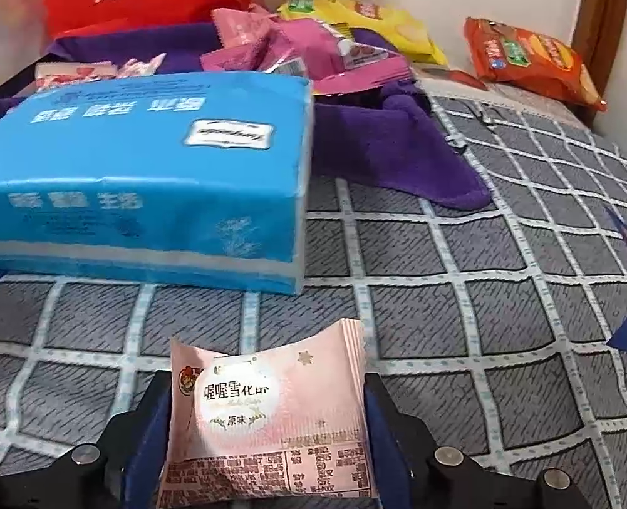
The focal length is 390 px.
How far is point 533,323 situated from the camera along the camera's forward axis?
14.2cm

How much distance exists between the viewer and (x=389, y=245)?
0.553ft

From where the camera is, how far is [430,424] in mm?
114

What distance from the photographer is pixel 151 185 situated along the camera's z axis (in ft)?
0.343

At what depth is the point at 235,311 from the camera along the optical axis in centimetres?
13.8

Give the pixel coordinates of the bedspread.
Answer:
(478, 294)

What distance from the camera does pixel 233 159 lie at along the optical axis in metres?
0.110

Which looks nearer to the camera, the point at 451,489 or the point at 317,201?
the point at 451,489

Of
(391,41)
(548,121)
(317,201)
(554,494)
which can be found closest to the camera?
(554,494)

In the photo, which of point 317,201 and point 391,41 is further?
point 391,41

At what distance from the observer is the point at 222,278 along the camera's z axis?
138mm

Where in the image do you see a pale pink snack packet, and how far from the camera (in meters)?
(270,419), 0.094 meters

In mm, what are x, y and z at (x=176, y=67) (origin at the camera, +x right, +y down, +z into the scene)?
(-117, -170, 302)

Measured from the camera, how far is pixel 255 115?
12.5 centimetres

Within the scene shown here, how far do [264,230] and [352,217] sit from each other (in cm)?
7.3

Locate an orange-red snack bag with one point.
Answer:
[536, 60]

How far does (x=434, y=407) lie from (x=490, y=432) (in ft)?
0.075

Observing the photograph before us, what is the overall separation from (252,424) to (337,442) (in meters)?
0.023

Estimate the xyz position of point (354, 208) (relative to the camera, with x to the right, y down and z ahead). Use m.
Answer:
(0.020, -0.022, 0.184)

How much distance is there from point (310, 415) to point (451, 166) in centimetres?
14.7
